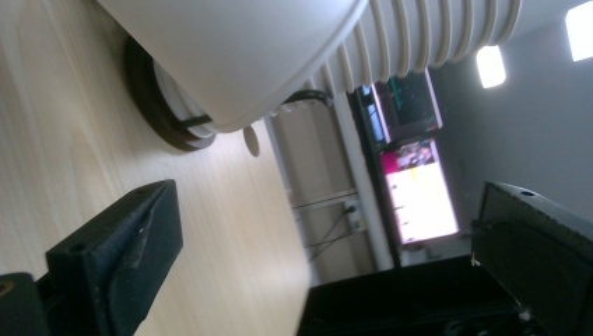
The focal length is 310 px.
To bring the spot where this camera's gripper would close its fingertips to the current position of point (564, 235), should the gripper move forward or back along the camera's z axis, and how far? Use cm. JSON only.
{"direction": "back", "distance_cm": 5.2}

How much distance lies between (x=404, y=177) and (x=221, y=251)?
6.082 ft

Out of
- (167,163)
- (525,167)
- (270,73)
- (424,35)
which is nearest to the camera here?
(270,73)

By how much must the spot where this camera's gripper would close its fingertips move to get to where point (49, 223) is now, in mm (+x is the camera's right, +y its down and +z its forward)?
(-123, 19, 27)

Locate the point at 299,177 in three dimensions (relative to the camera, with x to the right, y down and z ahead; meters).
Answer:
(0.022, 0.051, 1.707)

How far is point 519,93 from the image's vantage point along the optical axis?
176.9 cm

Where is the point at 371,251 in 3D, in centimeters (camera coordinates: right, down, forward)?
(41.6, 46.0, 168.0)

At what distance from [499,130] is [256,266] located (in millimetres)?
1999

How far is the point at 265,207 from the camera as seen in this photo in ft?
1.303

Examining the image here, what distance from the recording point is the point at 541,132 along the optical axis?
1778 mm

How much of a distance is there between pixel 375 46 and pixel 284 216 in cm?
31.4

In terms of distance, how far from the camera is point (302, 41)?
3.73 inches

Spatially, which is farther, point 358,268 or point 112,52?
point 358,268

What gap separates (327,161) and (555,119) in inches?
53.53

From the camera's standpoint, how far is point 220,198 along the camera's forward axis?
29.4 centimetres

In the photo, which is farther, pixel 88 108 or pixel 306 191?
pixel 306 191

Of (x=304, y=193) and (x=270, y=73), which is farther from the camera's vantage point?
(x=304, y=193)

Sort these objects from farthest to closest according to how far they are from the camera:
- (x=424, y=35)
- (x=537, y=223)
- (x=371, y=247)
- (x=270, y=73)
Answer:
(x=371, y=247) > (x=424, y=35) > (x=270, y=73) > (x=537, y=223)

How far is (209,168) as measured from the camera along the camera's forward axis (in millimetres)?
290

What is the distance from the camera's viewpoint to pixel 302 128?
164.9cm

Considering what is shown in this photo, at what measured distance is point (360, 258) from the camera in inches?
66.92

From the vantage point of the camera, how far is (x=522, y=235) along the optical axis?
2.70 inches

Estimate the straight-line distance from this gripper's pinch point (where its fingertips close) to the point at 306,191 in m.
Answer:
1.605

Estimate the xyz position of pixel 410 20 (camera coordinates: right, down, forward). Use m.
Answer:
(0.073, -0.094, 0.192)

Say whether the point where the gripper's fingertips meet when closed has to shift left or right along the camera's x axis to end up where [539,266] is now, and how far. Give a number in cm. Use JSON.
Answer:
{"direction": "right", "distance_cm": 4.3}

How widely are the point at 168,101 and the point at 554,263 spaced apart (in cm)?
22.8
